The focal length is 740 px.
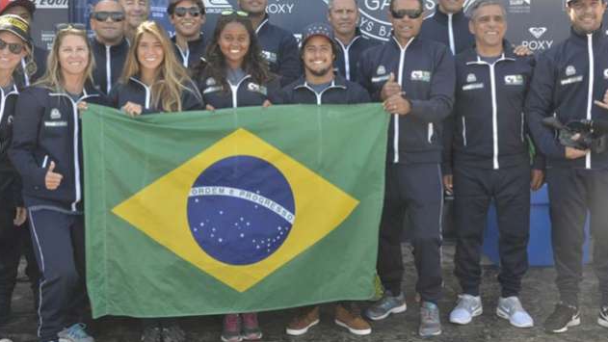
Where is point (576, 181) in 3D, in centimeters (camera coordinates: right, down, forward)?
(159, 6, 431)

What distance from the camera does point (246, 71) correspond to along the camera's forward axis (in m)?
4.25

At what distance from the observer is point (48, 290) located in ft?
12.6

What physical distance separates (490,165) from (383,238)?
0.81 meters

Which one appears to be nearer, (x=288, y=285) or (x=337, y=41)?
(x=288, y=285)

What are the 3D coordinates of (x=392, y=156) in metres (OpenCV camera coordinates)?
(0.52, -0.09, 4.37)

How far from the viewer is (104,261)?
3.96m

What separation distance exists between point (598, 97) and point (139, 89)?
8.58 ft

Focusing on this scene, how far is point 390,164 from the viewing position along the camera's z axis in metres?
4.40

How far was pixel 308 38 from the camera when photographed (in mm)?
4218

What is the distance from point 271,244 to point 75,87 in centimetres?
136

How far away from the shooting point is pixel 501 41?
445 cm

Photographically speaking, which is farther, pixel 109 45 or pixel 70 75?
pixel 109 45

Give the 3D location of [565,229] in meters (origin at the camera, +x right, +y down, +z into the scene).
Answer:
(1.54, 0.35, 4.37)

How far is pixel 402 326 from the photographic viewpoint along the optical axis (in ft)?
14.7

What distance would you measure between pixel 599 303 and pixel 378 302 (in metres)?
1.44

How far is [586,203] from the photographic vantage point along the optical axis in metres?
4.35

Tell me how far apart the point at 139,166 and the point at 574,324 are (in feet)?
8.88

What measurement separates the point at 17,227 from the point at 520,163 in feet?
10.0

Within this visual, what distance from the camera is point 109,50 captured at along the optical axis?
469 centimetres
